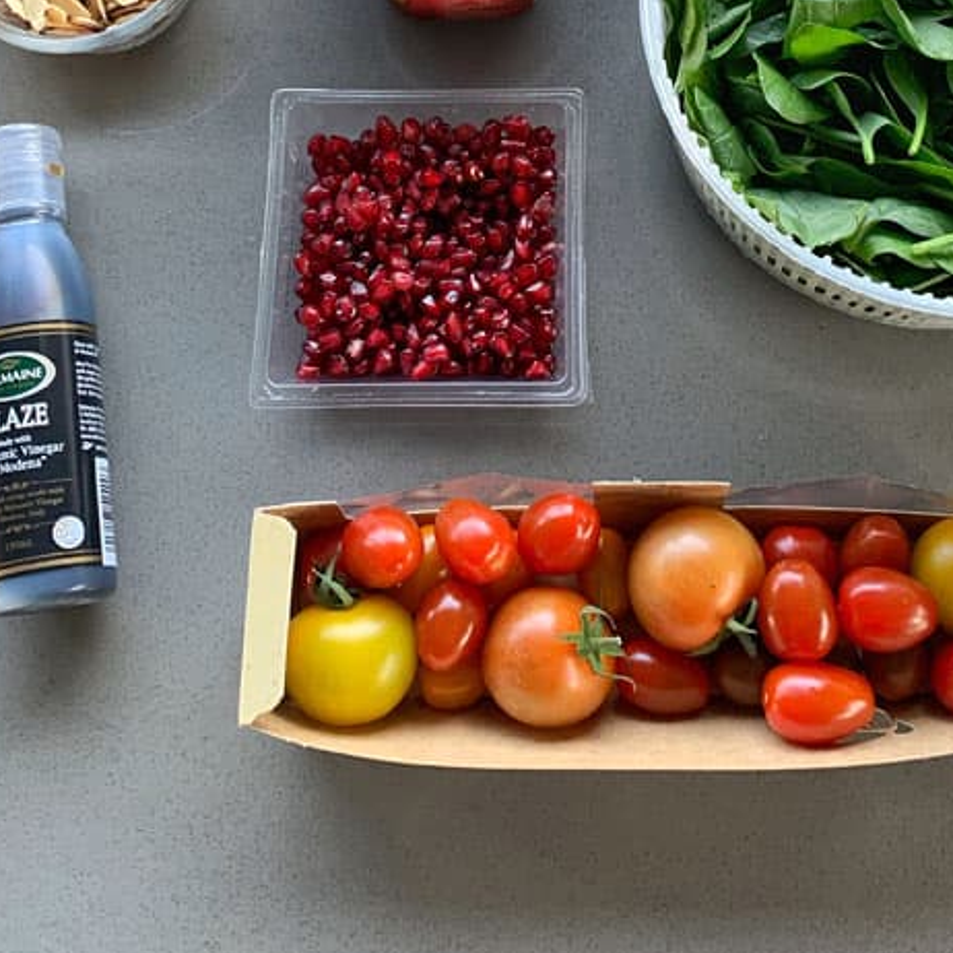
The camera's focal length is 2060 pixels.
Please report the distance between the lens and the balsamic glaze bottle. (in cm) Format: JSON
=> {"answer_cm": 72}
Report the depth value at the brown cardboard box. (in cm) Format: JSON
=> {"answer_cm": 69}
Is distance camera to the clear plastic container at [287, 234] smaller than 97 cm? Format: JSON
=> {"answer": true}
